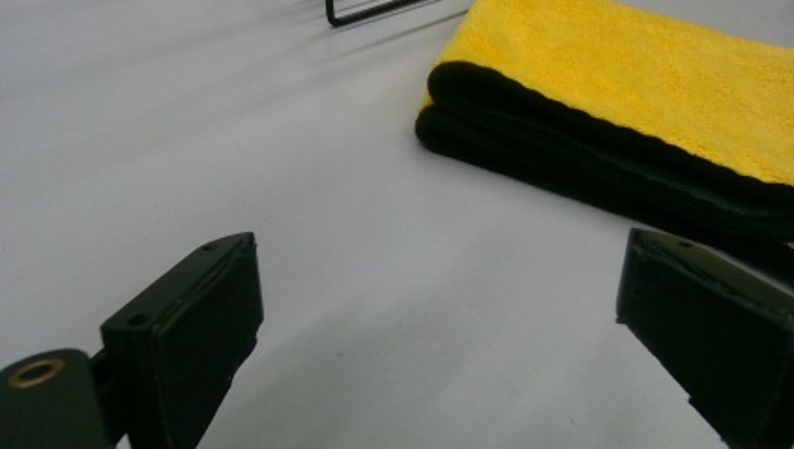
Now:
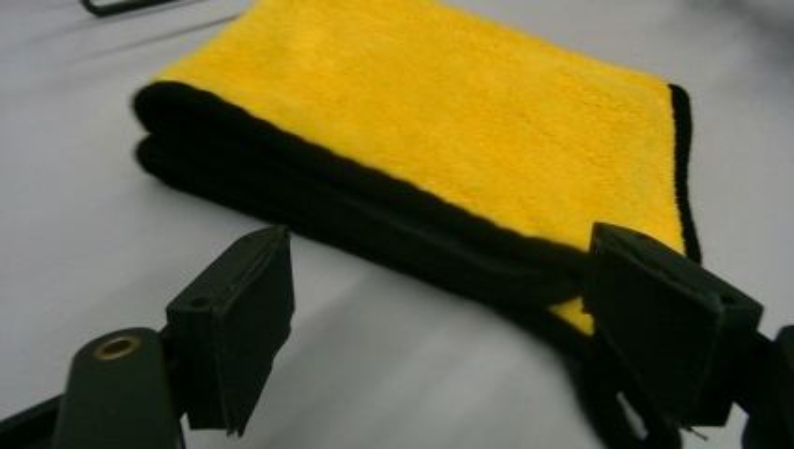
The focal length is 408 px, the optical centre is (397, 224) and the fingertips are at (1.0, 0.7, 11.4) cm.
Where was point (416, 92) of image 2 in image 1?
[620, 73]
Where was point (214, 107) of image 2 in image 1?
[499, 79]
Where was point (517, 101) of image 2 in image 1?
[707, 79]
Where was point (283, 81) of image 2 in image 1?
[516, 64]
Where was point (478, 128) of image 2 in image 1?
[681, 101]
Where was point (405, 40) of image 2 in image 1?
[594, 32]
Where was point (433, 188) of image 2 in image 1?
[676, 142]
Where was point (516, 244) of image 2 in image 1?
[760, 189]
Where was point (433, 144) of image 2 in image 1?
[656, 112]
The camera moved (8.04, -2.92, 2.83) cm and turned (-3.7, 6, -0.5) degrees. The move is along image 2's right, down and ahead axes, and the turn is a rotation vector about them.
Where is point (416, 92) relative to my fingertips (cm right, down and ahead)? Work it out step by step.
In image 1: (620, 73)
Lens distortion: small
Corrected for the turn = (620, 73) rotated by (3.7, -6, 0.5) degrees = (574, 53)
Shift in x = 574 - 416 = 158 px
Pixels from centre = 574 - 397 = 177 px
Depth = (focal length · move right - pixels from centre · move ahead) / shift = (408 · 8.04 - 177 · 2.83) / 158 = (3280.32 - 500.91) / 158 = 2779.41 / 158 = 17.6 cm
Right of the camera = (x - centre x) · depth / focal length = (416 - 397) · 17.6 / 408 = 0.8 cm
Down from the camera = (y - centre y) · depth / focal length = (92 - 224) · 17.6 / 408 = -5.7 cm
Offset = (right, down, depth) - fingertips = (0.8, -5.7, 17.6) - (1.0, 0.7, 11.4) = (-0.2, -6.4, 6.2) cm
Between the fingers? no
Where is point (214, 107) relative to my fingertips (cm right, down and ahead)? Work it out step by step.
In image 1: (499, 79)
Lens distortion: small
Corrected for the turn = (499, 79) rotated by (3.7, -6, 0.5) degrees = (458, 53)
Shift in x = 458 - 214 = 244 px
Pixels from centre = 458 - 397 = 61 px
Depth = (focal length · move right - pixels from centre · move ahead) / shift = (408 · 8.04 - 61 · 2.83) / 244 = (3280.32 - 172.63) / 244 = 3107.69 / 244 = 12.7 cm
Right of the camera = (x - centre x) · depth / focal length = (214 - 397) · 12.7 / 408 = -5.7 cm
Down from the camera = (y - centre y) · depth / focal length = (107 - 224) · 12.7 / 408 = -3.6 cm
Offset = (right, down, depth) - fingertips = (-5.7, -3.6, 12.7) - (1.0, 0.7, 11.4) = (-6.7, -4.3, 1.3) cm
Between the fingers? no
